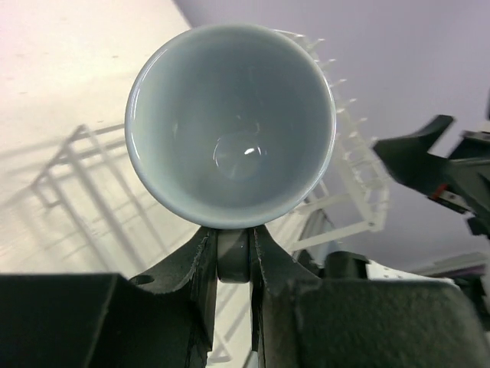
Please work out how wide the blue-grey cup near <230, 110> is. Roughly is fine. 8 cm
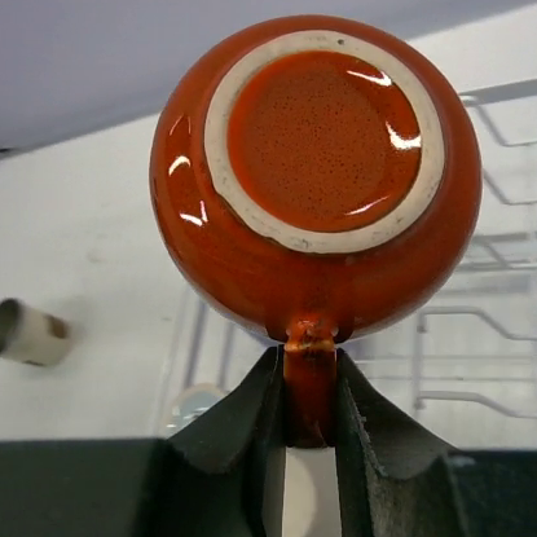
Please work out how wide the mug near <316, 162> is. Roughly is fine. 7 cm
